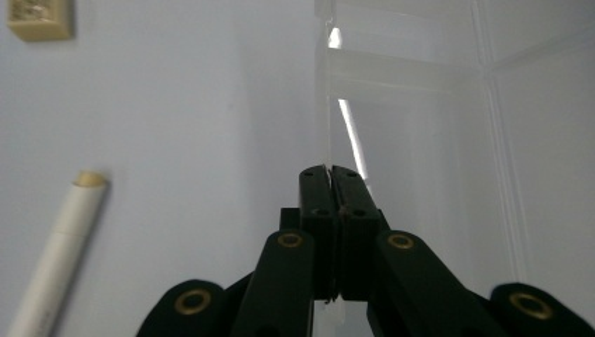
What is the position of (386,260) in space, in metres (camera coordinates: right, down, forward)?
(0.018, 0.019, 0.062)

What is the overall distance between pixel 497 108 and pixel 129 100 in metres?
0.23

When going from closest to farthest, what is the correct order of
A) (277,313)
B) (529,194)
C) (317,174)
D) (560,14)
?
(277,313) < (317,174) < (529,194) < (560,14)

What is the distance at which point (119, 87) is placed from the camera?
164 mm

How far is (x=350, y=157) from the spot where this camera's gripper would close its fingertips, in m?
0.07

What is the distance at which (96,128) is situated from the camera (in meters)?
0.16

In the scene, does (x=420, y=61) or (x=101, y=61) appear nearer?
(x=101, y=61)

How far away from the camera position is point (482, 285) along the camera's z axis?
6.70 inches

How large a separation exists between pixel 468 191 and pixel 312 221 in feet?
0.49

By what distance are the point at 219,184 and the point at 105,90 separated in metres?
0.08

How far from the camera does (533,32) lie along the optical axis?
9.17 inches

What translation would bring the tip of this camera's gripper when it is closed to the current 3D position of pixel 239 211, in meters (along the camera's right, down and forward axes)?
(-0.038, 0.015, 0.043)

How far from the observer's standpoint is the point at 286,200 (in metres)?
0.16

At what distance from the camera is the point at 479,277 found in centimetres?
17.1

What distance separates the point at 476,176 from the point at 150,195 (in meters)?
0.19

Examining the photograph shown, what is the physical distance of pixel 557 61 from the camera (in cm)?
22.9

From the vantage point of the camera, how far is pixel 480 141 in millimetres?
197

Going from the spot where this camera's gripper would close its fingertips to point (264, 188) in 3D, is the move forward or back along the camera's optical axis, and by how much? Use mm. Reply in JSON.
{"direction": "forward", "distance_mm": 49}

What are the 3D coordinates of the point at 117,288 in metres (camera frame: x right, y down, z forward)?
(-0.081, 0.054, 0.136)

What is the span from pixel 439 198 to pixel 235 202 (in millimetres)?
118

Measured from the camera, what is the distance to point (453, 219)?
0.581 feet

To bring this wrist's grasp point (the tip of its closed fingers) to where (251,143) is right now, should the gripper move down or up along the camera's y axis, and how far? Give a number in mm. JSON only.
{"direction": "up", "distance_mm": 20}

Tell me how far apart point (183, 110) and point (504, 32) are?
0.24 m

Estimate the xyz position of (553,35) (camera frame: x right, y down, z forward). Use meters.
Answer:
(0.199, -0.103, 0.235)

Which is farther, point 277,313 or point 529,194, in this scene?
point 529,194

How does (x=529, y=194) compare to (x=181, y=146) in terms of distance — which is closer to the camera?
(x=181, y=146)

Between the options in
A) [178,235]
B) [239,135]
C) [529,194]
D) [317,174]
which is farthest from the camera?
[529,194]
